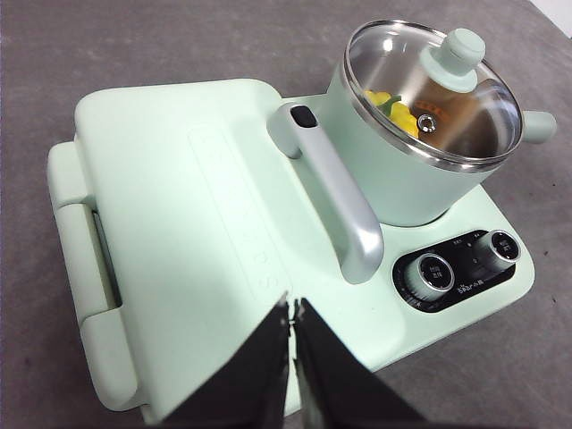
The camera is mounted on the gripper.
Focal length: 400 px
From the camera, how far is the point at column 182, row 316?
I'd say 23.0cm.
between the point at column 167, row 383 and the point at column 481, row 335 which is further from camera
The point at column 481, row 335 is further away.
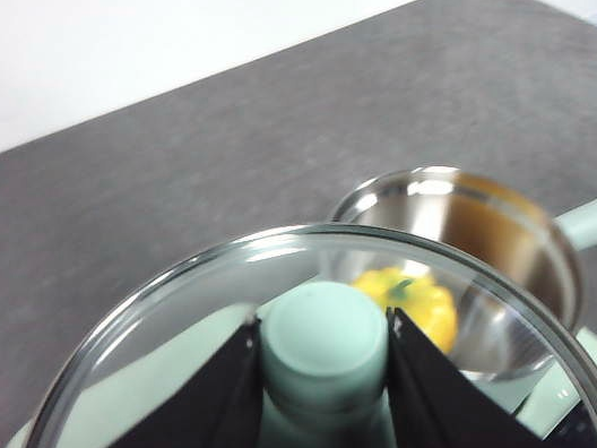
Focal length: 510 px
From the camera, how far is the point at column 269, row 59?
I'd say 72.5cm.
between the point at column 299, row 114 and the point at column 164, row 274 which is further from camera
The point at column 299, row 114 is further away.
